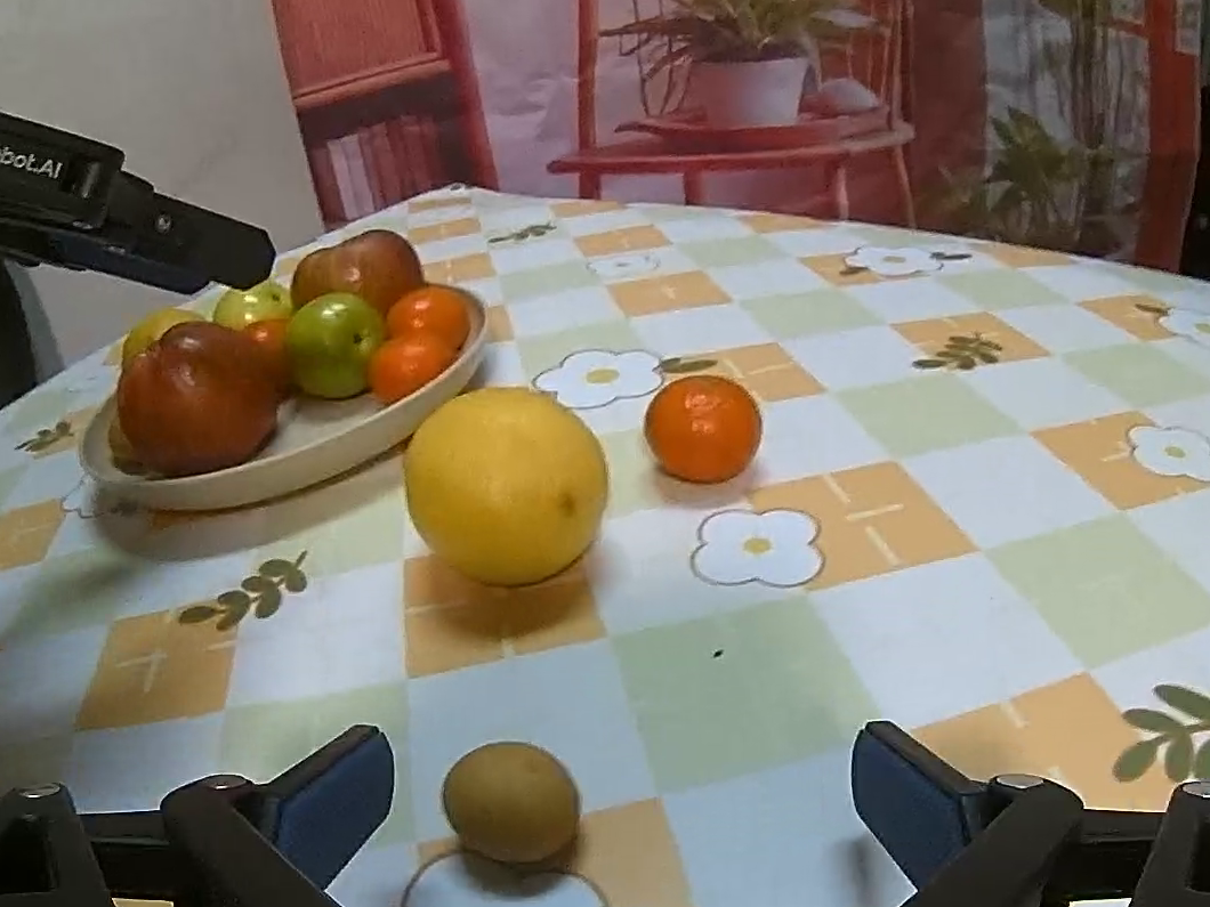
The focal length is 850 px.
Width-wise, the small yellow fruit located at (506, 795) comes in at 2.8 centimeters.
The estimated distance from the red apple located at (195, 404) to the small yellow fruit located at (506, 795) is 22.5 centimeters.
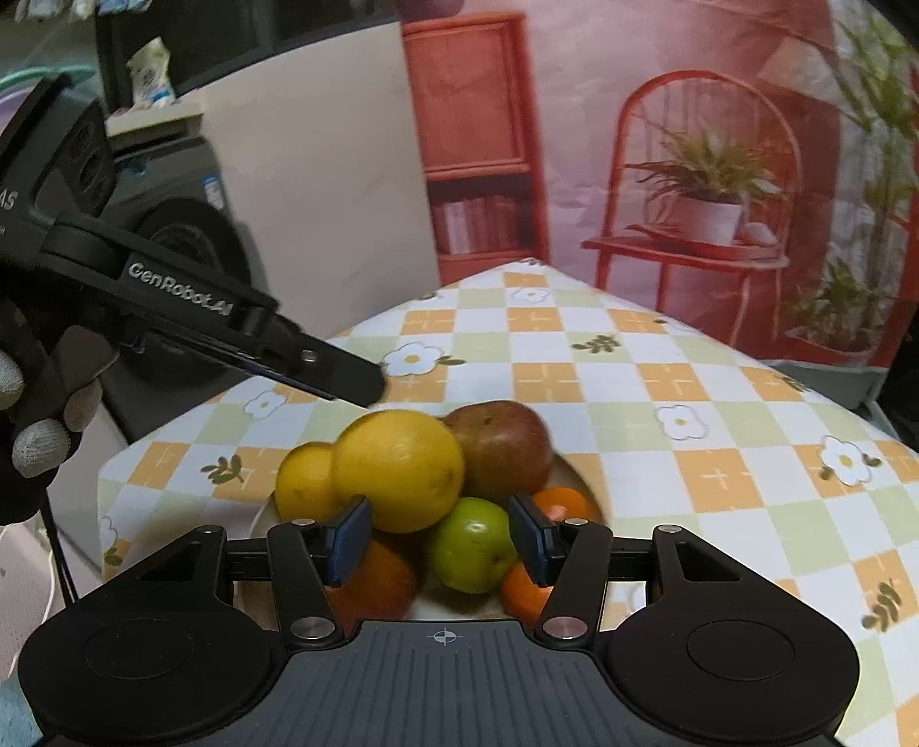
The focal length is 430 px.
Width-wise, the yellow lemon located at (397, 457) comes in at 5.6 centimeters.
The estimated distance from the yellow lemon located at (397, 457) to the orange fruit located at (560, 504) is 8.9 centimeters.
